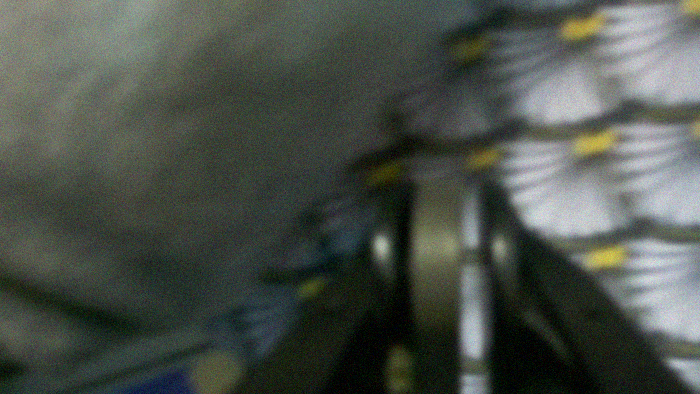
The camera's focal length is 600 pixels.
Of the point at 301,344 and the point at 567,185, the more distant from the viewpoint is the point at 567,185.
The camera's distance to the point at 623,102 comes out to 5.2 inches.
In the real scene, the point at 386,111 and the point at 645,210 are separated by 2.8 inches, point to point.
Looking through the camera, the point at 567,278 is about 3.3 inches away.
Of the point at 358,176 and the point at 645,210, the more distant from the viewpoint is the point at 358,176.
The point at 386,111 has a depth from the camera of 6.3 inches.
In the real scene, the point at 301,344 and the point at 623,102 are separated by 3.8 inches, point to point.
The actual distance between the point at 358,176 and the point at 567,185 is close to 2.2 inches.
